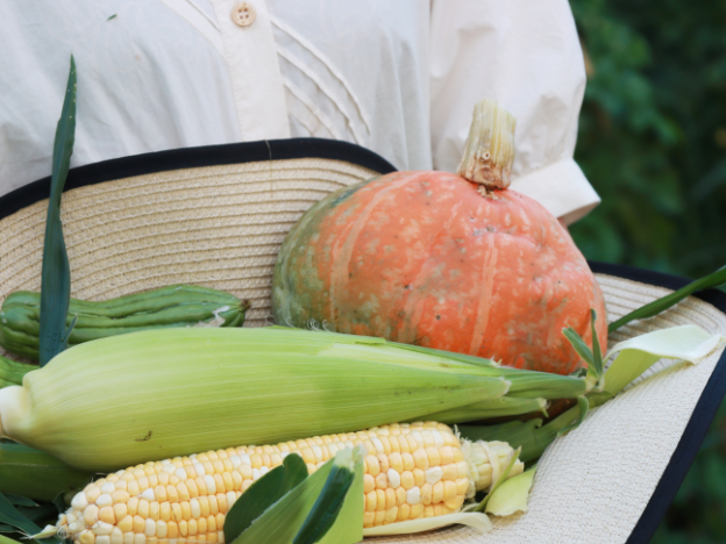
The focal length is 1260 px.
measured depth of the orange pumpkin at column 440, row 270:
23.9 in
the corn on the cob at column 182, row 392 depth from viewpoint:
22.2 in
